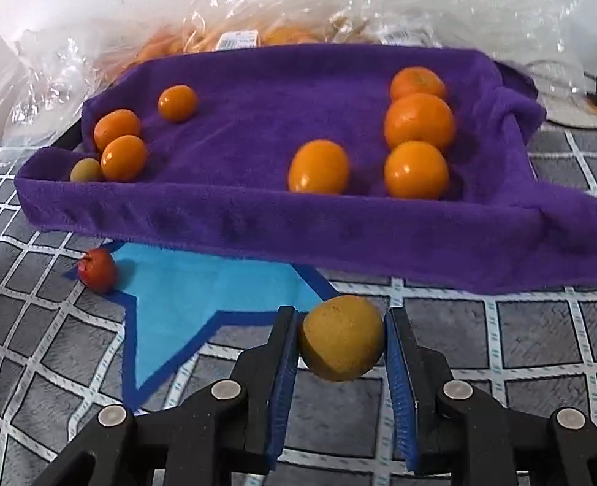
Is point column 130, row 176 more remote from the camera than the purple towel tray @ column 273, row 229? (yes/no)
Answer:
yes
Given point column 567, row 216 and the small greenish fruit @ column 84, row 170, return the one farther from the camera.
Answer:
small greenish fruit @ column 84, row 170
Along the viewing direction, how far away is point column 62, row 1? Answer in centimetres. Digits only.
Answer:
45.8
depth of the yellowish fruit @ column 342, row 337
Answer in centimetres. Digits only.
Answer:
10.6
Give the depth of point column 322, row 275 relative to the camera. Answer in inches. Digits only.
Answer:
6.9
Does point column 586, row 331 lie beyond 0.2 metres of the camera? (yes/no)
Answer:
no
